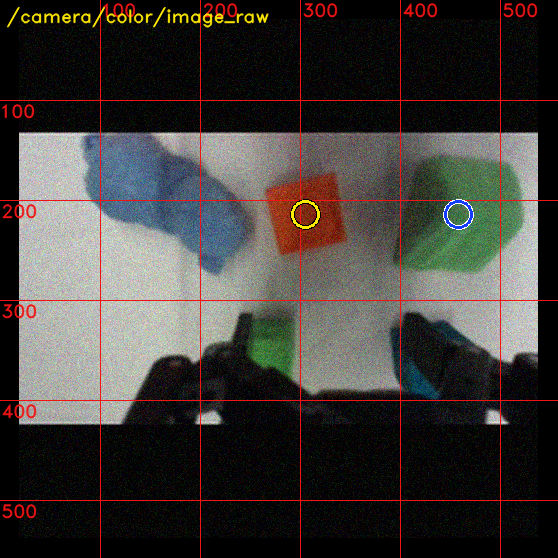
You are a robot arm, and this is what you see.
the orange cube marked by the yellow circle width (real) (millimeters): 53
